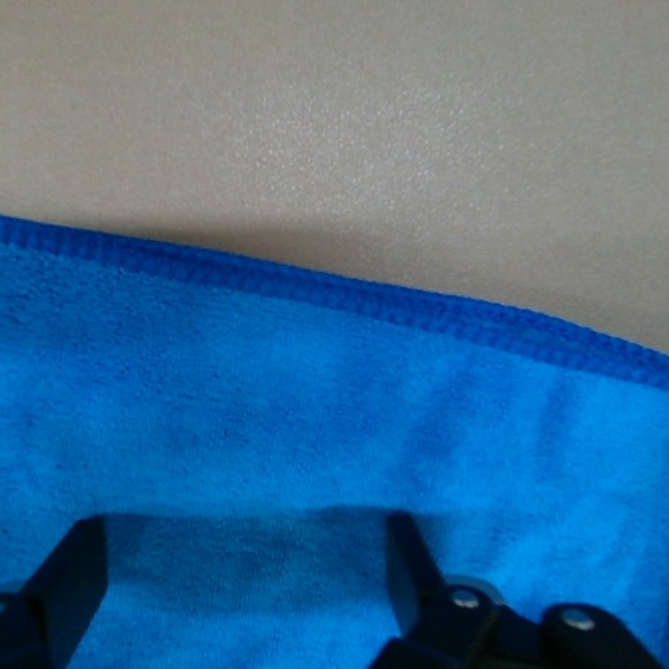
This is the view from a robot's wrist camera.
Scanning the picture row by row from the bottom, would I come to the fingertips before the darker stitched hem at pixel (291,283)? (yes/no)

Yes.

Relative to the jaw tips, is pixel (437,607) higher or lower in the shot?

Lower.

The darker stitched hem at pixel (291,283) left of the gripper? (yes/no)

No.

